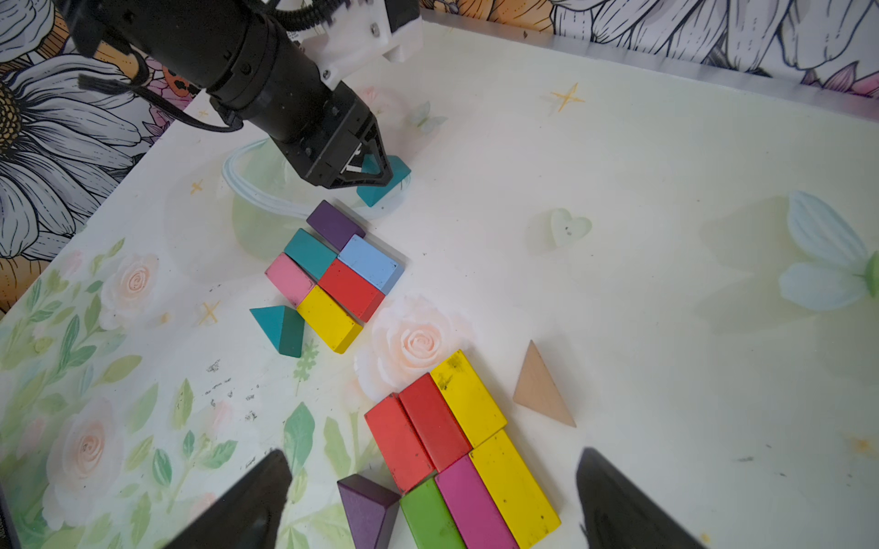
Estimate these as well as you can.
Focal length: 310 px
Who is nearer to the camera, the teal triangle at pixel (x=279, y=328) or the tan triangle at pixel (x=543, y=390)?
the tan triangle
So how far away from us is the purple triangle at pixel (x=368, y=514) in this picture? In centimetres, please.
roughly 20.5cm
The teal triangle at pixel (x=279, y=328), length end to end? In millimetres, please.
roughly 48mm
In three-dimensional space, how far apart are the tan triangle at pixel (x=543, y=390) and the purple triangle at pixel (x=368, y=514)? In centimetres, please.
roughly 13.9cm
